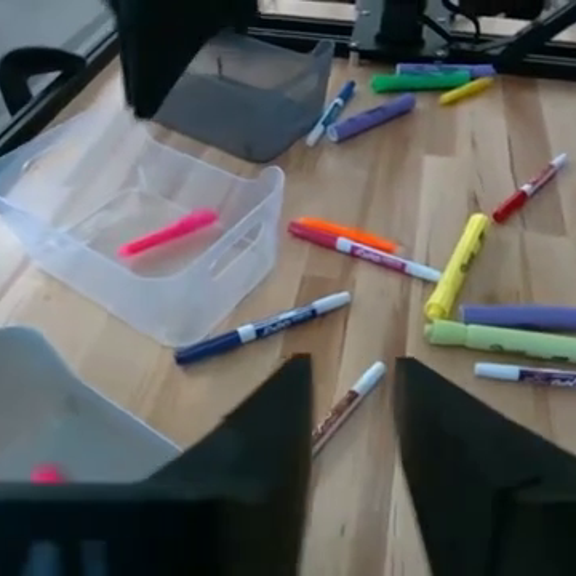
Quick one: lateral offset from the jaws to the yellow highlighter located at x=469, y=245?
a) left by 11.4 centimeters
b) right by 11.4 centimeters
b

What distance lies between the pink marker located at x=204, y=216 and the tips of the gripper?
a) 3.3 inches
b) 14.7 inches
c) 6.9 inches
b

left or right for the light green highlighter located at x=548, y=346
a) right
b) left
a

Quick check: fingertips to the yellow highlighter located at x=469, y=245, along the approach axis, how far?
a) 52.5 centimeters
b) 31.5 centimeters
b

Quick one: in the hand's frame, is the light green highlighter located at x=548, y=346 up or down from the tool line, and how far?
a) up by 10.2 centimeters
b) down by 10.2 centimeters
b

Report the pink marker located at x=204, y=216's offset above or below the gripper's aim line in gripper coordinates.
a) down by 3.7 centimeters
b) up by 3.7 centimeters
a

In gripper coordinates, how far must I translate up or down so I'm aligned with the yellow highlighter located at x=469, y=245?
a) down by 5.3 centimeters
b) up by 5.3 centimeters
a

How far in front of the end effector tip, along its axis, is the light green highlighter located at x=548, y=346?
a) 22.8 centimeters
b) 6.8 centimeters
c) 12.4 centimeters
a

